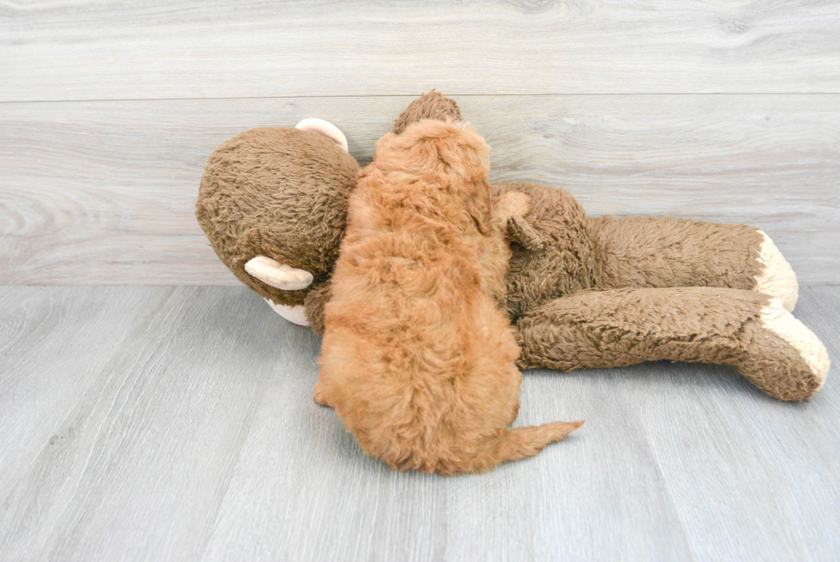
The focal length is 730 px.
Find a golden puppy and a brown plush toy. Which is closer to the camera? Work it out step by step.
Golden puppy: at (428, 311), depth ≈ 51.6 cm
Brown plush toy: at (548, 271), depth ≈ 61.9 cm
Compare the depths: 51.6 < 61.9
Answer: golden puppy
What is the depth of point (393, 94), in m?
0.653
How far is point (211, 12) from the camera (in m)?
0.632
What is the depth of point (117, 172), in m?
0.715
